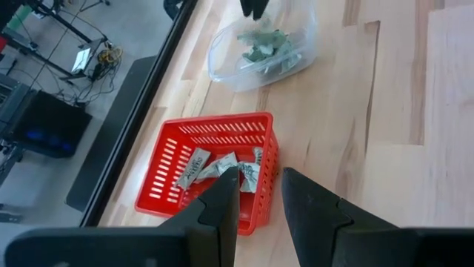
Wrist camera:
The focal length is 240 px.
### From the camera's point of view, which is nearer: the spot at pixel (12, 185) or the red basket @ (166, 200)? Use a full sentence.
In the depth comparison of the spot at pixel (12, 185) and the red basket @ (166, 200), the closer one is the red basket @ (166, 200).

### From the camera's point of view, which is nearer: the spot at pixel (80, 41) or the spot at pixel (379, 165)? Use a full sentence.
In the depth comparison of the spot at pixel (80, 41) and the spot at pixel (379, 165), the closer one is the spot at pixel (379, 165).

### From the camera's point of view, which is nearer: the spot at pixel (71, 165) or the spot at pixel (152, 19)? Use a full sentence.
In the depth comparison of the spot at pixel (71, 165) and the spot at pixel (152, 19), the closer one is the spot at pixel (71, 165).

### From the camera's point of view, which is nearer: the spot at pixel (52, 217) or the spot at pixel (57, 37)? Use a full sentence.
In the depth comparison of the spot at pixel (52, 217) and the spot at pixel (57, 37), the closer one is the spot at pixel (52, 217).

